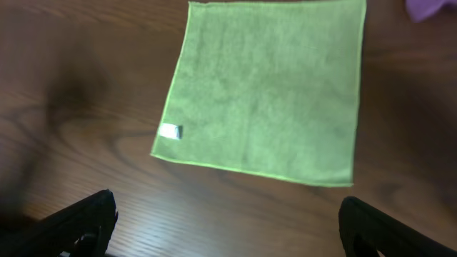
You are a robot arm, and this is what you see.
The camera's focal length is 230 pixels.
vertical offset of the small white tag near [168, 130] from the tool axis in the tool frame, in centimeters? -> It's 9.1 cm down.
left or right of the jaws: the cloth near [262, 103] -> Right, judging by the image.
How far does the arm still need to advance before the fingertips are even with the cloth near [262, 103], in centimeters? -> Approximately 28.4 cm.
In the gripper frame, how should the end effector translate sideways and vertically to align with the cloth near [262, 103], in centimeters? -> The gripper should go 5.6 cm right and 4.9 cm down.
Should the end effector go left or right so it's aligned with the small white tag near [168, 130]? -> For the small white tag near [168, 130], it's left.
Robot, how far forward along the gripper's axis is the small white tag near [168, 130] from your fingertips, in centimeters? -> Something like 26.9 cm.
